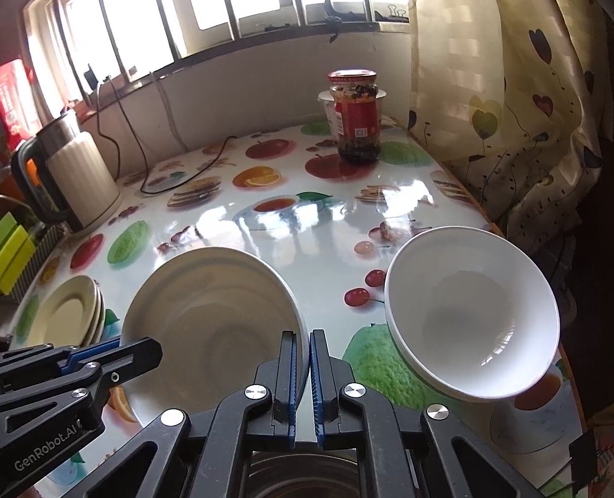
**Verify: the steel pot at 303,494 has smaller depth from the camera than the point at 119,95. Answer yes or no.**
Yes

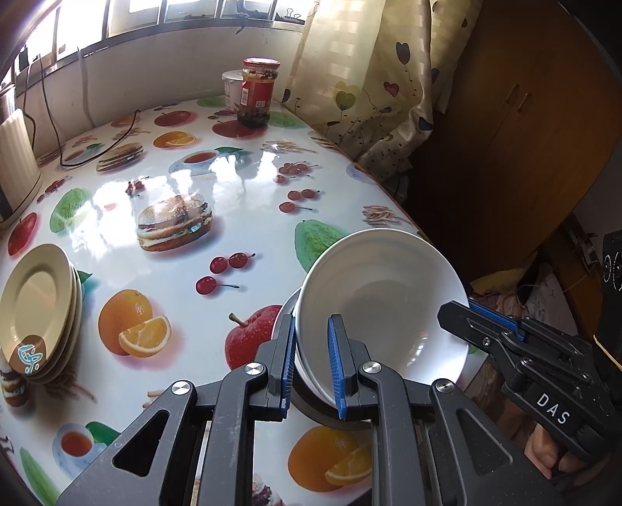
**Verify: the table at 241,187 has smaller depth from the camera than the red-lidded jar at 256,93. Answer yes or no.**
Yes

